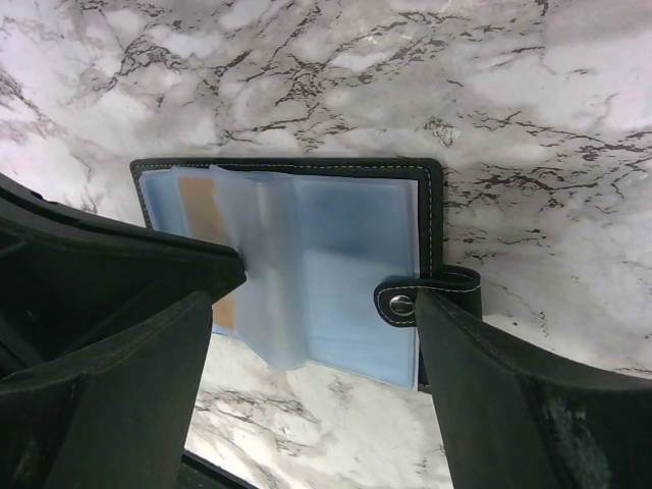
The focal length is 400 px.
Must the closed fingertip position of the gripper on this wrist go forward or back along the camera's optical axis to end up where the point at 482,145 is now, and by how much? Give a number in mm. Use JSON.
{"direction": "back", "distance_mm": 22}

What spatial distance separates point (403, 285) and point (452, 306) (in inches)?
1.23

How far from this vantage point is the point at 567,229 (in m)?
0.125

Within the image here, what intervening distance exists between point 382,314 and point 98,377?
0.106 meters

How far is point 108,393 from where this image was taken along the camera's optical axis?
78mm

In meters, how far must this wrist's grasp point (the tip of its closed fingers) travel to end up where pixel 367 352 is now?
0.045

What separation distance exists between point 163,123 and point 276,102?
68 millimetres

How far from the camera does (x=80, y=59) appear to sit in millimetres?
200

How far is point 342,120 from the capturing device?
0.479 feet

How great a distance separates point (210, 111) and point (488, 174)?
11.8 cm

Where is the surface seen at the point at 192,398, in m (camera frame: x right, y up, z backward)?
(-0.043, -0.048, -0.125)

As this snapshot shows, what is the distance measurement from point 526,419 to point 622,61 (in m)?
0.095

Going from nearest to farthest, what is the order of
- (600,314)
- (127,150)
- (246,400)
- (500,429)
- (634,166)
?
1. (500,429)
2. (634,166)
3. (600,314)
4. (127,150)
5. (246,400)

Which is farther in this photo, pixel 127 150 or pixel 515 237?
pixel 127 150

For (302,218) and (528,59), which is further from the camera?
(302,218)

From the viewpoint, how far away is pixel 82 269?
0.138 m

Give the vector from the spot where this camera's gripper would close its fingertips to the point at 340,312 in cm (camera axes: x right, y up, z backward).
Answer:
(1.1, -0.9, -2.6)

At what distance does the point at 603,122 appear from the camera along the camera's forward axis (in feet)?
0.358

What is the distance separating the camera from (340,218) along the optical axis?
15.4 cm

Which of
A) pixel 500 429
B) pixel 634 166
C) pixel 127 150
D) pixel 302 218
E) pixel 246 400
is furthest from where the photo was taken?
pixel 246 400

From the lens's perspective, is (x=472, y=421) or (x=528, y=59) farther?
(x=528, y=59)

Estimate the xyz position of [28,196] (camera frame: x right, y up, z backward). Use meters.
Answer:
(-0.107, 0.018, -0.141)

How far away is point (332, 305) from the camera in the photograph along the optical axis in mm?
175

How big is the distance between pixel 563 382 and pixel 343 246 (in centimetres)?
10.5

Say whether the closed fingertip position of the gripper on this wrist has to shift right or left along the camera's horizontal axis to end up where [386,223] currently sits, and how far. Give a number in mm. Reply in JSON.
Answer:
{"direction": "right", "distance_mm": 27}

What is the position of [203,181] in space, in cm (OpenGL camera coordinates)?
(-5.7, 2.9, -18.1)

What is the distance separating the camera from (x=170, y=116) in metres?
0.186
